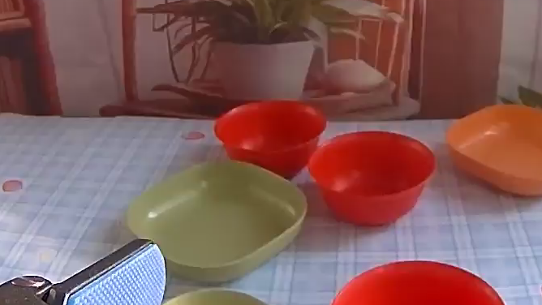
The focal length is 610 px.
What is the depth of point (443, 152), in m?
0.681
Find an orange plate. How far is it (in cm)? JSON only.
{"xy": [520, 150], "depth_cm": 67.0}
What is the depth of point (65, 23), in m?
0.808
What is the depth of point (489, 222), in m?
0.557
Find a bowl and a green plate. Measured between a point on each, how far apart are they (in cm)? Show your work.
Bowl: pixel (372, 176), depth ≈ 60.6 cm
Green plate: pixel (227, 216), depth ≈ 55.9 cm
Difference across the image ≈ 14.1 cm
Depth difference = 60.6 - 55.9 = 4.7 cm
Straight-line distance = √(difference across the image² + depth difference²) = √(14.1² + 4.7²) = 14.9 cm
